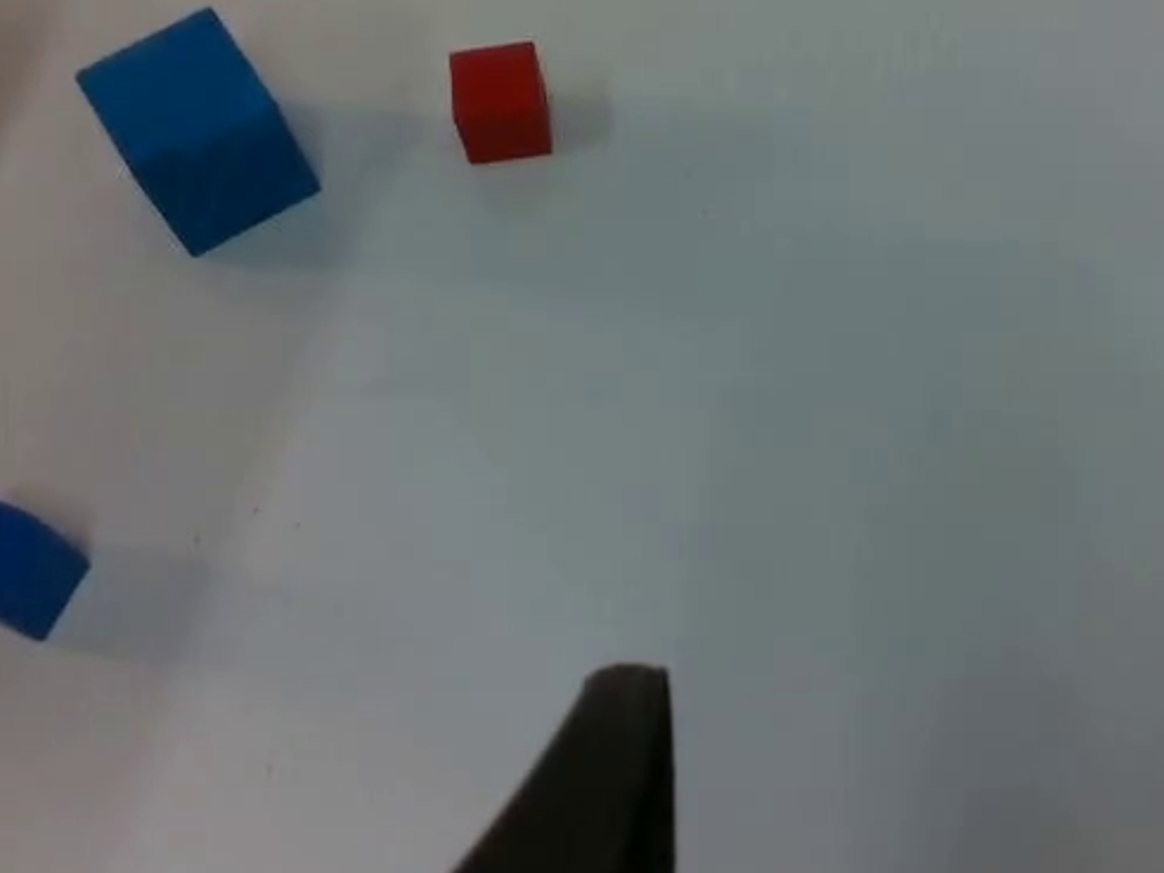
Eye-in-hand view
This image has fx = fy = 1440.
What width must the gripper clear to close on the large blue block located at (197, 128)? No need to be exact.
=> 49 millimetres
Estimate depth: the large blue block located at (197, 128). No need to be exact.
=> 456 millimetres
